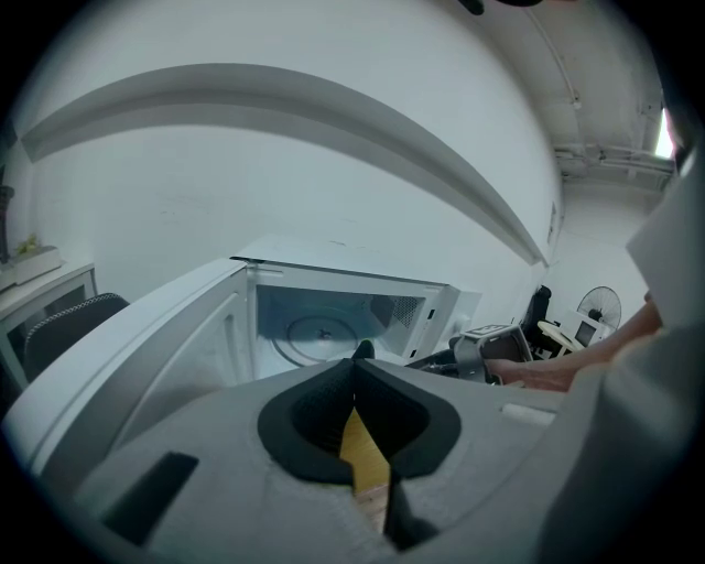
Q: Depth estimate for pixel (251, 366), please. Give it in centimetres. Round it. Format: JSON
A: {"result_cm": 21}
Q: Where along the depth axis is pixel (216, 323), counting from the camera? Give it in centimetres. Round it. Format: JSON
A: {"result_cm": 11}
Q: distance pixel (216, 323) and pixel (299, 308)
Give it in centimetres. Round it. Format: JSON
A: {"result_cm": 37}
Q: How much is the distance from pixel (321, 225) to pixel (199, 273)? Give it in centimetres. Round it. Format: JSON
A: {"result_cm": 53}
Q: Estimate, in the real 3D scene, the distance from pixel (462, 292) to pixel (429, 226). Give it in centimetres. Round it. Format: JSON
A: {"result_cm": 61}
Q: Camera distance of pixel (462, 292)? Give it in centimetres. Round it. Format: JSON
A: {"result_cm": 28}
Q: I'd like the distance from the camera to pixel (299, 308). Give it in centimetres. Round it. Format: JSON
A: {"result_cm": 48}
